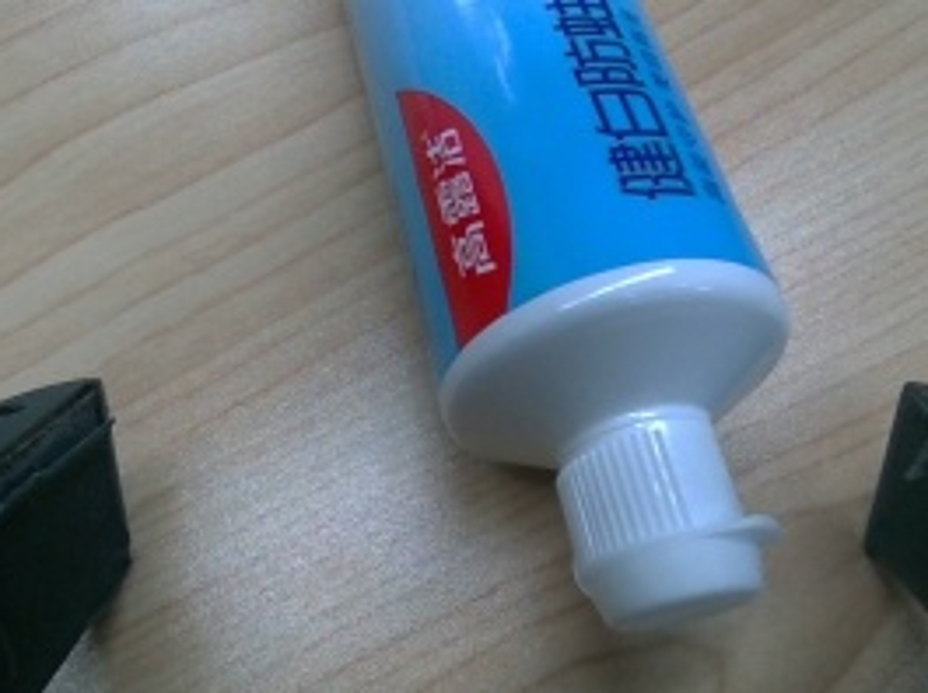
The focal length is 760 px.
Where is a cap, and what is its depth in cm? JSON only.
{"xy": [667, 540], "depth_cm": 6.9}
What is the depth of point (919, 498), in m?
0.077
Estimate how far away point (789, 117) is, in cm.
12.5
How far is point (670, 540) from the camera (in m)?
0.069
